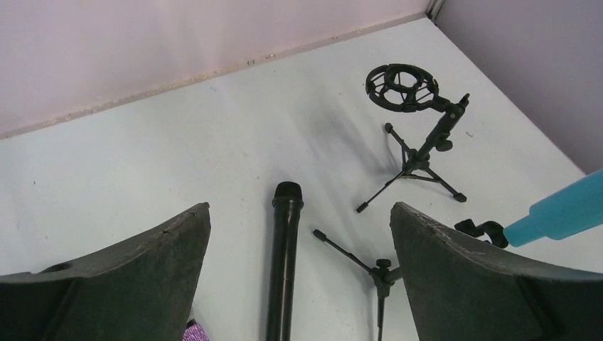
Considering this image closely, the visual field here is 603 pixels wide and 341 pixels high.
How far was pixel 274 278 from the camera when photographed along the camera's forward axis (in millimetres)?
426

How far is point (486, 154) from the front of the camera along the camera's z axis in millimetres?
599

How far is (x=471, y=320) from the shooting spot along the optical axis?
3.10 inches

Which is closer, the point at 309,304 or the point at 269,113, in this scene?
the point at 309,304

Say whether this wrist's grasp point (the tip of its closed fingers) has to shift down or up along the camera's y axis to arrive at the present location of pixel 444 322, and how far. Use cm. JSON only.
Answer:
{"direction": "down", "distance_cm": 2.8}

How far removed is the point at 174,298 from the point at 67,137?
0.578 m

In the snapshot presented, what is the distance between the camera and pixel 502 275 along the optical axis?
66mm

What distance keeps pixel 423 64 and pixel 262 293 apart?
60.3 cm

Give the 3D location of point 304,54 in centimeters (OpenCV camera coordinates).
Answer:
(0.2, -26.1, 68.4)

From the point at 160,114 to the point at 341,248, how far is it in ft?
1.358

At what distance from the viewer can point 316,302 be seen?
445mm

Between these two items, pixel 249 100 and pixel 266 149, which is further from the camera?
pixel 249 100

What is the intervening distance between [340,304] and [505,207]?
0.351 meters

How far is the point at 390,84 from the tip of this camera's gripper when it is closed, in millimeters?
312

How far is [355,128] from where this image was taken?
60.0 cm

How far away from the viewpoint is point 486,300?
2.82 inches

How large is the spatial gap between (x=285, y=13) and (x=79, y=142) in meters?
0.454

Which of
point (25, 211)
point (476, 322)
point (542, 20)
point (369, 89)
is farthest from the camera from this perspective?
point (542, 20)

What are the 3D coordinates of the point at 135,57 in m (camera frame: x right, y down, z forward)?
(-0.296, -0.200, 0.534)

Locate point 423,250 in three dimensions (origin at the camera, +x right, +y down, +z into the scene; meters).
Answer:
(0.043, 0.028, 0.109)

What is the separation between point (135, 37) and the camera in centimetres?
50.7

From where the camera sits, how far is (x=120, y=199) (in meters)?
0.491

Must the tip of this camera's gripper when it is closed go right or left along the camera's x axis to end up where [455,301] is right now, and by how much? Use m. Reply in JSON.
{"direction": "right", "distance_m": 0.045}

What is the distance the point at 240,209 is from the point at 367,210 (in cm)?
21.3

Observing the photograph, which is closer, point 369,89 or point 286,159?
point 369,89

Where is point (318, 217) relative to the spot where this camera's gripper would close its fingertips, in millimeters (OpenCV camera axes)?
(27, 59, 358)

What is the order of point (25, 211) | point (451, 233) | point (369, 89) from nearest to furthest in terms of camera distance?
point (451, 233), point (369, 89), point (25, 211)
